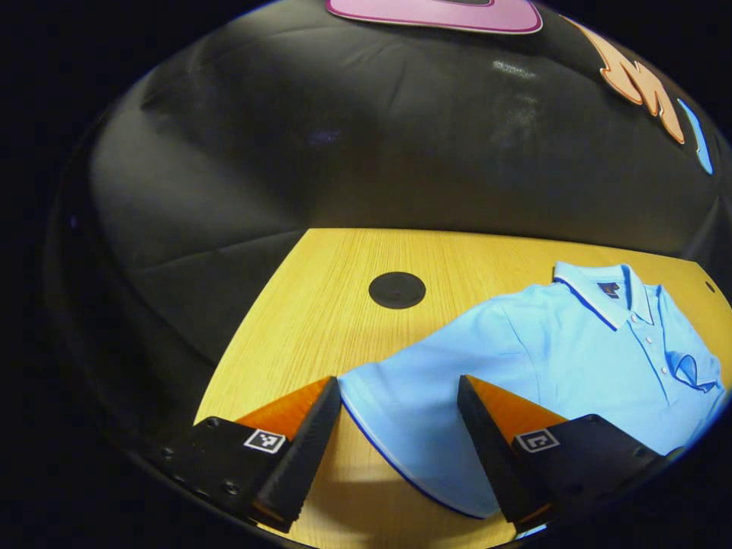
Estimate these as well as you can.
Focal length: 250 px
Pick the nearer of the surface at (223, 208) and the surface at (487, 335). The surface at (487, 335).
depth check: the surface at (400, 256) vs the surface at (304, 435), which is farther The surface at (400, 256).
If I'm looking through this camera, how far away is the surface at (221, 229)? Around 0.312 m.
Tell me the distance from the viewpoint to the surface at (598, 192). Around 0.208 m.
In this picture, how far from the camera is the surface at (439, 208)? Around 0.292 m.
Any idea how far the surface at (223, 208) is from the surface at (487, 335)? Around 0.361 m.
